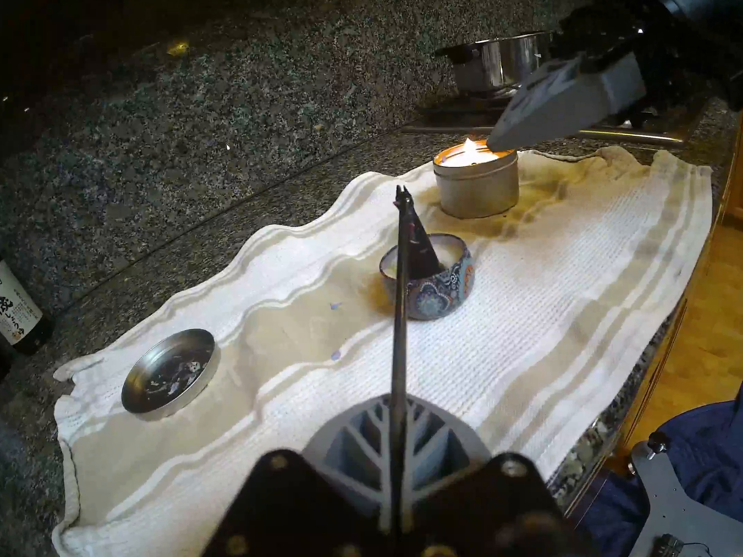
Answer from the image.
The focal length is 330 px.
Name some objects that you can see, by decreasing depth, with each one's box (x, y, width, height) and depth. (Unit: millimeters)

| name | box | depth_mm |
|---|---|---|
| stainless steel pot | [435, 32, 114, 62] | 542 |
| stainless steel pot | [433, 145, 86, 74] | 295 |
| round metal lid | [121, 329, 99, 92] | 239 |
| patterned bowl | [380, 233, 95, 87] | 204 |

